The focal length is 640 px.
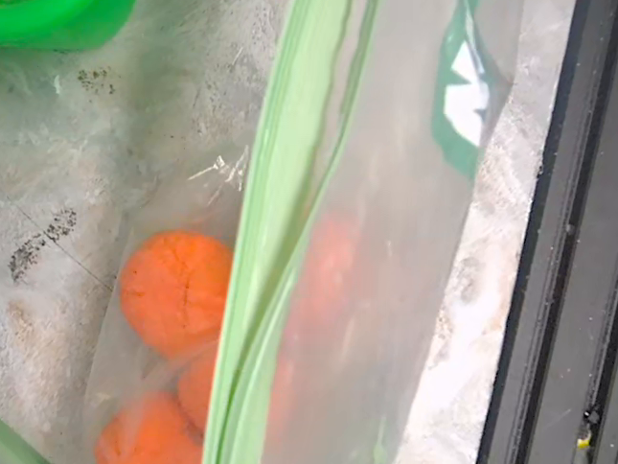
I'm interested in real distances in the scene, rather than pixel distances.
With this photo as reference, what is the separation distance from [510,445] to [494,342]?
0.05 m

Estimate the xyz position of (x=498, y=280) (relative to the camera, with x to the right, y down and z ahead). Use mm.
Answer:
(96, 27, 364)

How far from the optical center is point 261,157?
0.346ft

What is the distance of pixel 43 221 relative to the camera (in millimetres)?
391

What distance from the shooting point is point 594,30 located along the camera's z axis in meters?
0.38

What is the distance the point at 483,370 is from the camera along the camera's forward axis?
35.5 centimetres

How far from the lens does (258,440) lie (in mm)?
90

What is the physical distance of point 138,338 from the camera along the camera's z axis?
1.202ft

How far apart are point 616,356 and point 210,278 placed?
21.0 cm

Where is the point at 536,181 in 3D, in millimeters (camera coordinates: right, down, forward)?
(114, -21, 372)

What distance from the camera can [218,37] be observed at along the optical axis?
1.317 ft

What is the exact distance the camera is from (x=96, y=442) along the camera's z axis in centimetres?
36.0

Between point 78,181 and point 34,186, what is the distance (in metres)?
0.03

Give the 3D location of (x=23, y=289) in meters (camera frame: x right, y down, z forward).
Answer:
(-0.182, 0.034, 0.384)

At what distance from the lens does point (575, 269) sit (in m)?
0.36
